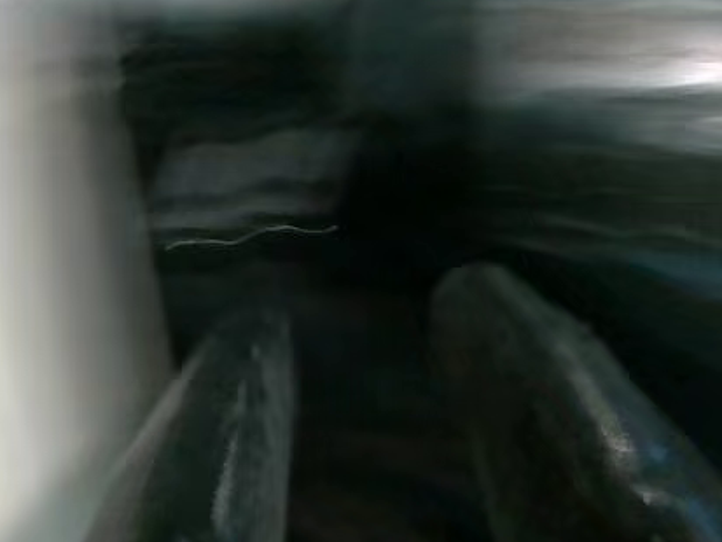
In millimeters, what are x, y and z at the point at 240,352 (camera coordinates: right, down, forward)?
(-13, 9, 75)

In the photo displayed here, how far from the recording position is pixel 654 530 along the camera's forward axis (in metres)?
0.060

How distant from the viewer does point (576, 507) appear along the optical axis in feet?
0.220

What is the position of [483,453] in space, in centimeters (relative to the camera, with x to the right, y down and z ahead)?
(1.4, 2.1, 8.5)

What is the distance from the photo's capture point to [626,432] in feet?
0.208

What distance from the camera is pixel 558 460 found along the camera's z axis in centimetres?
6.8

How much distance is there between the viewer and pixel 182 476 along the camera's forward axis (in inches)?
2.44

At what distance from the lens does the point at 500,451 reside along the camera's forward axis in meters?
0.078

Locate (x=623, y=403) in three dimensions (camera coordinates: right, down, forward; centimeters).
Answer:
(2.3, 1.2, 6.5)

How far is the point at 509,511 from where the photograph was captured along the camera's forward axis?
79mm

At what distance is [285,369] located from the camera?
80 millimetres

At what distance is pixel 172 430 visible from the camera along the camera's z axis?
0.220 feet
